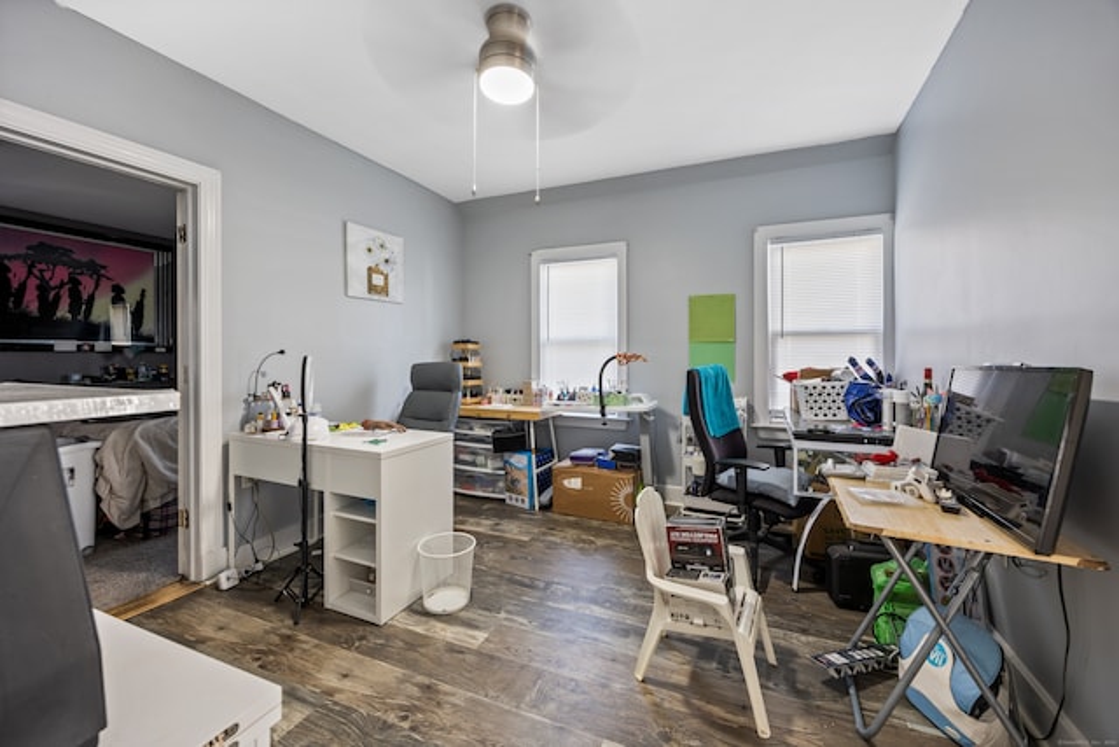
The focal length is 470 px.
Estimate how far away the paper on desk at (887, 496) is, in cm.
158.2
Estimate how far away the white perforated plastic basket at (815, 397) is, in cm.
274.0
